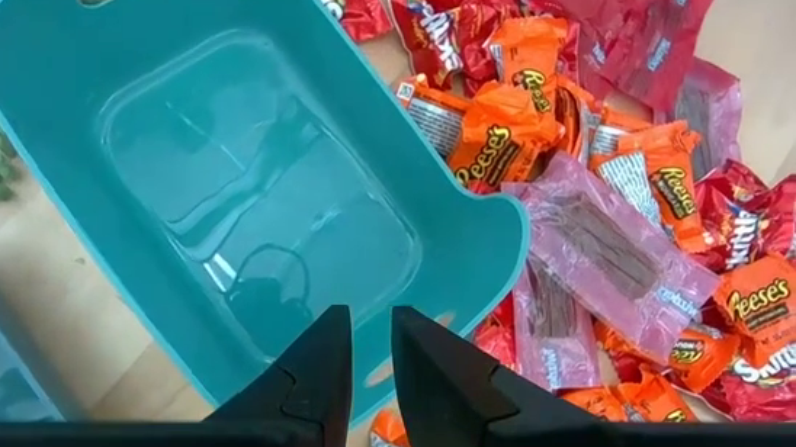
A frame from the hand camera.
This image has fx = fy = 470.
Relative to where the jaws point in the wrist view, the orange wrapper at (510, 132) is 2.7 centimetres up.
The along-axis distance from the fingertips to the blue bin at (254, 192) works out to 15.0 centimetres.
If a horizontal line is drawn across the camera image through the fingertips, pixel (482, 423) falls below it.
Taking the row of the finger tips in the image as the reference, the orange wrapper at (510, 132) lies above it.
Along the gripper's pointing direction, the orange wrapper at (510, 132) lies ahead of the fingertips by 15.7 centimetres.
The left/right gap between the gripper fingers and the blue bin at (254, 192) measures 5.4 centimetres left.
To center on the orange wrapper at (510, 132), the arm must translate right.
